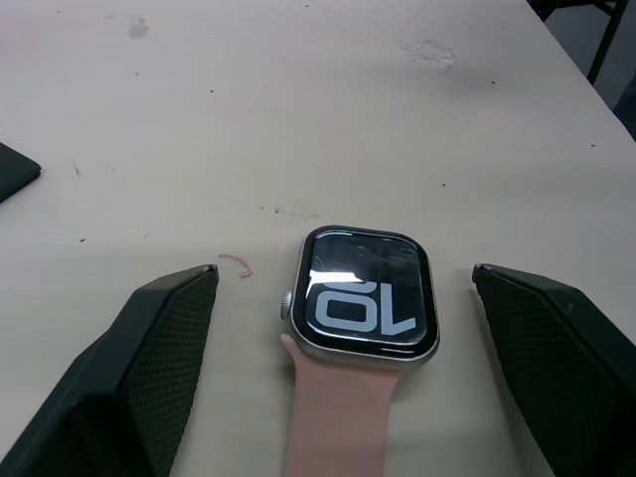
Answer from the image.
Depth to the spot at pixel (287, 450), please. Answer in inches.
3

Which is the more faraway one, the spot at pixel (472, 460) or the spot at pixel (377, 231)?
spot at pixel (377, 231)

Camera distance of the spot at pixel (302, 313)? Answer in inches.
4

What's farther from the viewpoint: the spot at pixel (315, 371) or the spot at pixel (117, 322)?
spot at pixel (315, 371)

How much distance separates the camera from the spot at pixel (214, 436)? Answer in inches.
3

